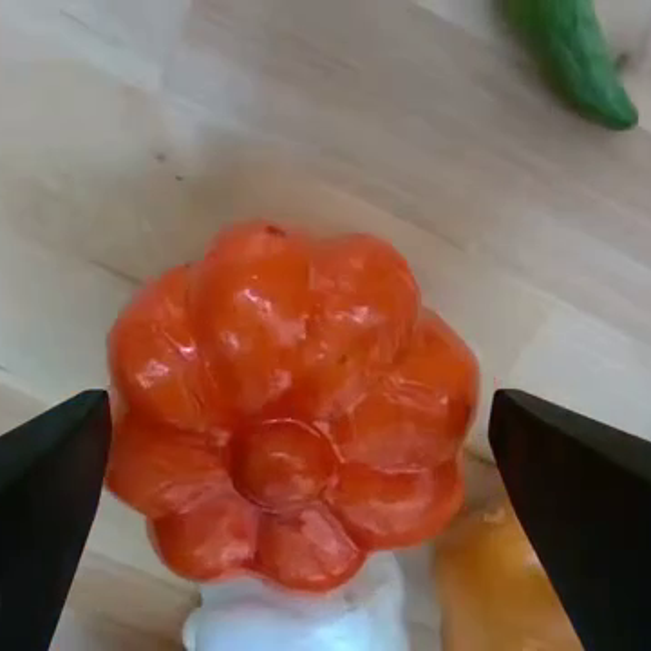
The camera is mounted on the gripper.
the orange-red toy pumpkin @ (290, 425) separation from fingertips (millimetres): 9
